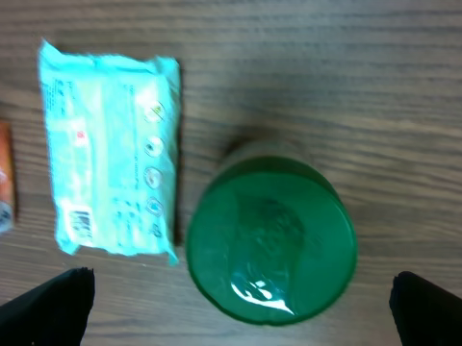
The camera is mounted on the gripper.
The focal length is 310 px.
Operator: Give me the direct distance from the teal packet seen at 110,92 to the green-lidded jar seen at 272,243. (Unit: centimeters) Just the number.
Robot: 12.1
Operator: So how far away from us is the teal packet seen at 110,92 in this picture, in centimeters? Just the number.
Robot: 16.5
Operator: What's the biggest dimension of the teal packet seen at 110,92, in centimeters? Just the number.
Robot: 11.8
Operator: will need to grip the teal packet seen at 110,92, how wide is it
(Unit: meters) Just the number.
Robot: 0.073
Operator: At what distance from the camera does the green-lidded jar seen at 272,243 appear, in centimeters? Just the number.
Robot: 10.5
